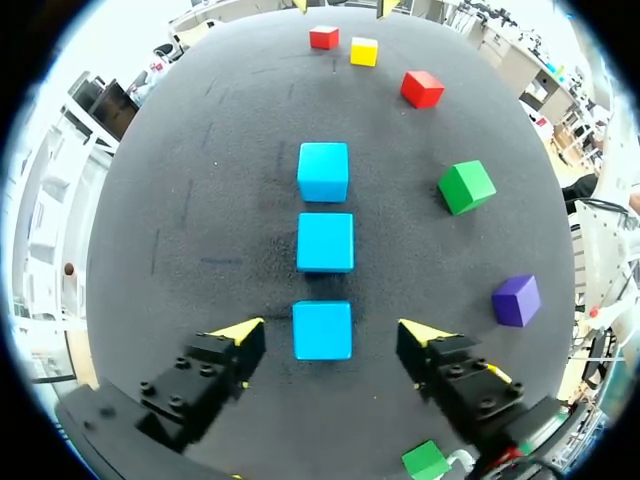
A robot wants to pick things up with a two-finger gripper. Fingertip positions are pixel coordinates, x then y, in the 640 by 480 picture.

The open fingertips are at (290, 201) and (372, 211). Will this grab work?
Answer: No

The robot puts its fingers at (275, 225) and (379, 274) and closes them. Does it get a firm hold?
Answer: Yes

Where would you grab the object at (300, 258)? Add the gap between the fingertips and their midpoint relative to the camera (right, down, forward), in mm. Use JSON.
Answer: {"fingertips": [[287, 248], [366, 249]], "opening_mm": 51, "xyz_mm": [-2, 3, 134]}

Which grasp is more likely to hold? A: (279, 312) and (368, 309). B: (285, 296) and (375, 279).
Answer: A

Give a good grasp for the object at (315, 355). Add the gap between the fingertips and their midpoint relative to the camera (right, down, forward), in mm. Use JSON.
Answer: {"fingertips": [[283, 323], [366, 324]], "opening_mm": 52, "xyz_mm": [-4, 50, 124]}

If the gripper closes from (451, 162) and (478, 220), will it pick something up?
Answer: Yes

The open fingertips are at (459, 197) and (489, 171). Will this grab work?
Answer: No

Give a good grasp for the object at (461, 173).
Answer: [[444, 166], [476, 217]]

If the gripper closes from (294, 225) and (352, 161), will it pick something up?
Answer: No

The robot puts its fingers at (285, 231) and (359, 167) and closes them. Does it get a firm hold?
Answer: No

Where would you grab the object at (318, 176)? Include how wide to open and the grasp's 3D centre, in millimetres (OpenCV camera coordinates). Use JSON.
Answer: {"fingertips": [[288, 180], [362, 180]], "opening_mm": 53, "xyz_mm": [-3, -46, 144]}

